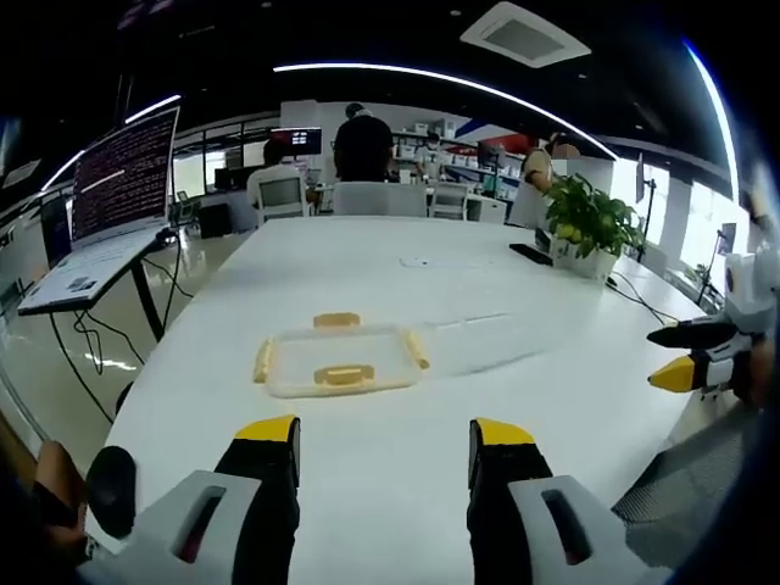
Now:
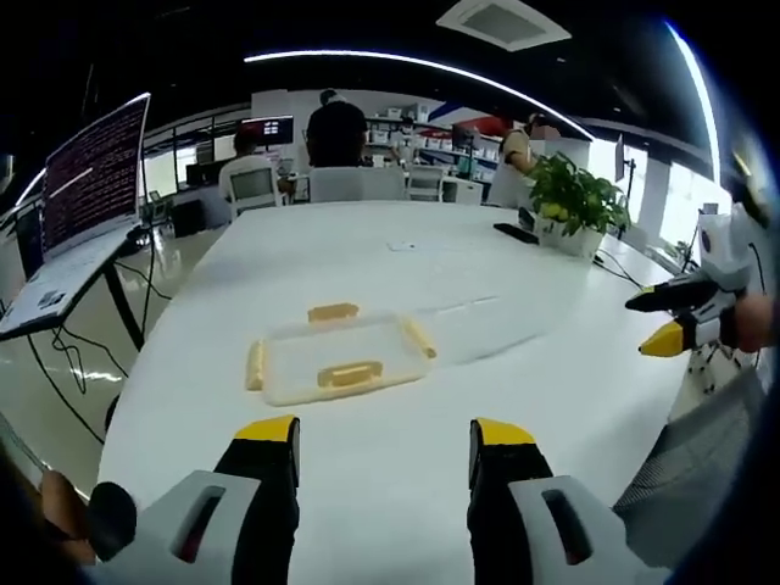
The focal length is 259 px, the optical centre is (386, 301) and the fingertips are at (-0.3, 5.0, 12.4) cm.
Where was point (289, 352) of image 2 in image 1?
[294, 352]
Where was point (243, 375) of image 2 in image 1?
[251, 368]
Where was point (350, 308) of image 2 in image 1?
[353, 317]
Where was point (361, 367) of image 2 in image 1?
[354, 369]
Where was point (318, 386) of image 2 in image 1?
[315, 383]
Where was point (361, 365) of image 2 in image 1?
[354, 367]
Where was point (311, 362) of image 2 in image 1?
[312, 363]
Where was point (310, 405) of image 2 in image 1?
[309, 399]
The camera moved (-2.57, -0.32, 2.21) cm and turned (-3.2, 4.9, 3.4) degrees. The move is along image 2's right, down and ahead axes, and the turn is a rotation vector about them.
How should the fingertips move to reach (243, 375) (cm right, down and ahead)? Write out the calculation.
Match in image 1: (251, 368)
Lens distortion: too large to triangulate
Depth by eye ≈ 23.4 cm
Right of the camera ≈ -15.1 cm
Down from the camera ≈ 7.8 cm
Offset = (right, down, depth) − fingertips = (-15.1, 7.8, 23.4) − (-0.3, 5.0, 12.4) = (-14.8, 2.8, 11.0) cm
Between the fingers? no
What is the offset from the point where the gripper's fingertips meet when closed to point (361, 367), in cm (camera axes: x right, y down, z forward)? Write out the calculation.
Match in image 1: (354, 369)
Lens distortion: small
Corrected for the turn = (354, 369) rotated by (3.2, -4.9, -3.4) degrees = (335, 357)
Parallax in x = 335 − 361 = -26 px
Pixels from centre = 335 − 386 = -51 px
Depth = (focal length × move right − pixels from centre × move ahead) / parallax = (259 × (-2.57) − (-51) × 2.21) / (-26) = (-665.63 − (-112.71)) / (-26) = -552.92 / (-26) = 21.3 cm
Right of the camera ≈ -2.1 cm
Down from the camera ≈ 5.6 cm
Offset = (right, down, depth) − fingertips = (-2.1, 5.6, 21.3) − (-0.3, 5.0, 12.4) = (-1.8, 0.6, 8.9) cm
Between the fingers? no
